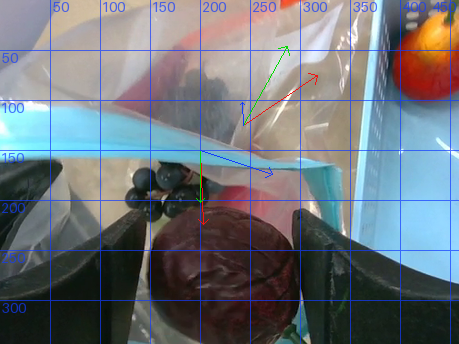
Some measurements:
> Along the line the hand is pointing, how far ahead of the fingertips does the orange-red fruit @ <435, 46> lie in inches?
5.1 in
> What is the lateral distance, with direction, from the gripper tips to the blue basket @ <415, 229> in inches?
6.2 in to the right
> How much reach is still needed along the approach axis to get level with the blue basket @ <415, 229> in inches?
2.6 in
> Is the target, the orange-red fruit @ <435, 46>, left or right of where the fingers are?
Right
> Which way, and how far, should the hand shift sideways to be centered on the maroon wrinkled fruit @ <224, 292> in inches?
0.1 in to the right
